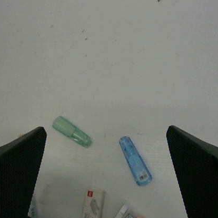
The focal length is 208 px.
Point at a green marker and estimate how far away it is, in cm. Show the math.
Position in the image: (72, 131)
Opposite edges: (55, 120), (90, 145)
Apparent span = √((90 − 55)² + (145 − 120)²) = 43 px
Real span ≈ 8.5 cm
Depth = focal length × real span ÷ apparent span = 208 × 8.5 ÷ 43 = 41.1 cm
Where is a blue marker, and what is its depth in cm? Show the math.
Position in the image: (135, 159)
Opposite edges: (122, 136), (146, 184)
Apparent span = √((146 − 122)² + (184 − 136)²) = 54 px
Real span ≈ 8.6 cm
Depth = focal length × real span ÷ apparent span = 208 × 8.6 ÷ 54 = 33.1 cm
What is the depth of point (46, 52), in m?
0.489
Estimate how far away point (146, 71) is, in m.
0.413
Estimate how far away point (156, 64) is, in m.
0.414
